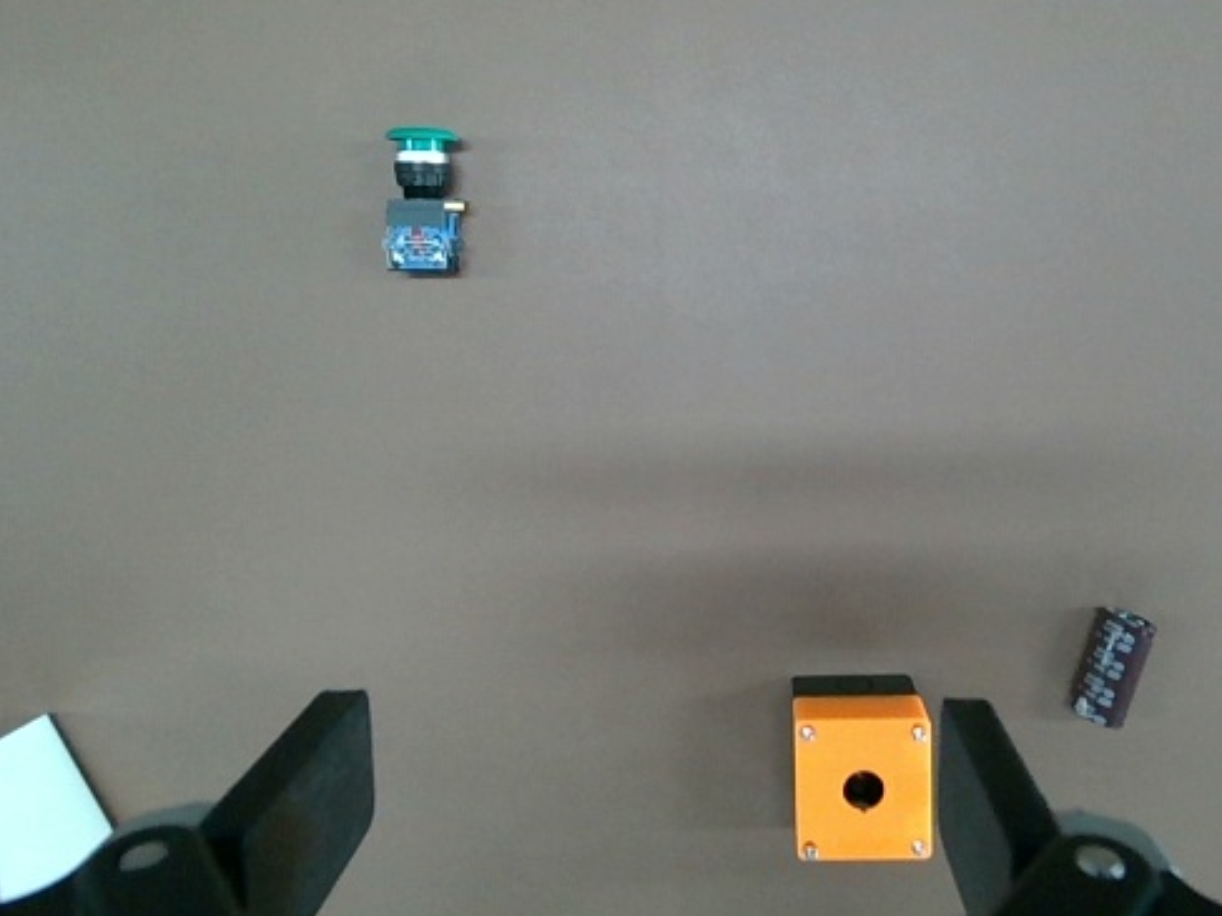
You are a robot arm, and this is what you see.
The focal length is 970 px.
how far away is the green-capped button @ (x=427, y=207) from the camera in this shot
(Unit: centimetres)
52.9 cm

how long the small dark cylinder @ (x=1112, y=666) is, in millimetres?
64 mm

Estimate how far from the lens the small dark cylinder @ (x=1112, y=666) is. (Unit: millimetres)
543 mm

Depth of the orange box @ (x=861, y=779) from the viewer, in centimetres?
53.3 cm

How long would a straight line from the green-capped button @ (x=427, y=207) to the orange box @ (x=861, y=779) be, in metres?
0.394 m

